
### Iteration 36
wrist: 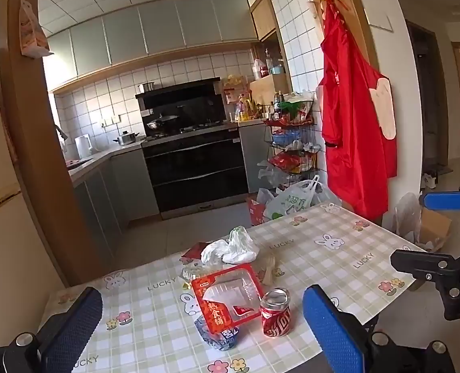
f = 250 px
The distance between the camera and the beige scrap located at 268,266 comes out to 680 mm.
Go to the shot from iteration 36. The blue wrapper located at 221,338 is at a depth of 444 mm.
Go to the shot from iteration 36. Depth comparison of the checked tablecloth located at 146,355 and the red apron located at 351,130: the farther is the red apron.

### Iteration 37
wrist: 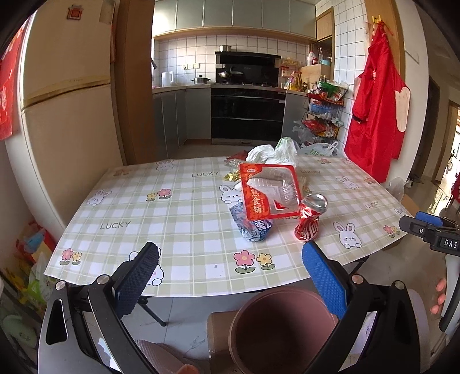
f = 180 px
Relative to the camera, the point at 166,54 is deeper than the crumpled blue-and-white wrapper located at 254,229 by 1629 mm.

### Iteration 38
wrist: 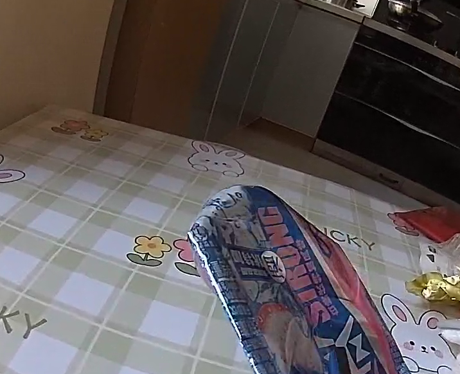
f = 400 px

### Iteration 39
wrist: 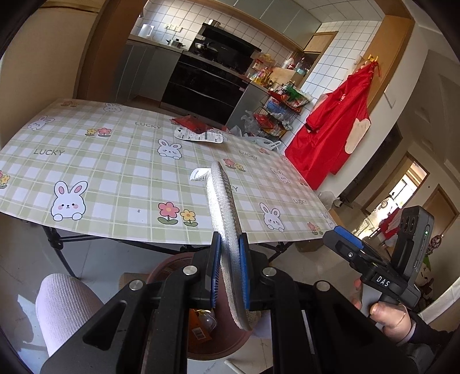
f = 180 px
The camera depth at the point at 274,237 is 415 mm.

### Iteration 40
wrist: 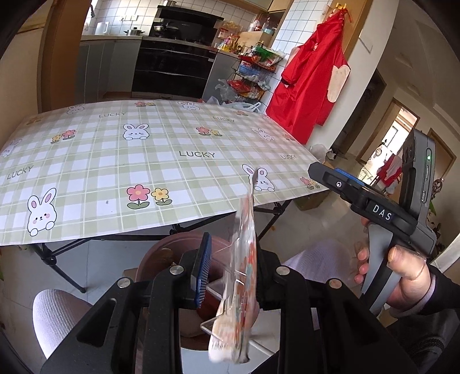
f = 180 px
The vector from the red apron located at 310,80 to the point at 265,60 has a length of 862 mm.
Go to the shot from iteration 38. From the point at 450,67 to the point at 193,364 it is 1963 mm.
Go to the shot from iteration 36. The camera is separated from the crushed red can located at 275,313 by 419 mm.
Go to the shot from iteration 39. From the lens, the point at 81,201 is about 227 mm away.
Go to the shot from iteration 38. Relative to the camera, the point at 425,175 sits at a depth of 1933 mm.
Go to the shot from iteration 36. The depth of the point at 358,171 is 991 mm.
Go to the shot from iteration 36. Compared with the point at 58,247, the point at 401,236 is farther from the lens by 252 mm.
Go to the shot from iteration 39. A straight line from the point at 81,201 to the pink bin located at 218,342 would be 444 mm long.
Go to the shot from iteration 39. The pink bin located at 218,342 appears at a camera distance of 327 mm.
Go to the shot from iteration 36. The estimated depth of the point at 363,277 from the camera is 576 mm.
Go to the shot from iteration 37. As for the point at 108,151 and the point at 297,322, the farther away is the point at 108,151.
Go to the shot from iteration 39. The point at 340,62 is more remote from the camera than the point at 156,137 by 639 mm.
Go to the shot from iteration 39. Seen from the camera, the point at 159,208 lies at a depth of 314 mm.
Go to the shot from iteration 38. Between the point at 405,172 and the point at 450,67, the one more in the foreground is the point at 450,67.
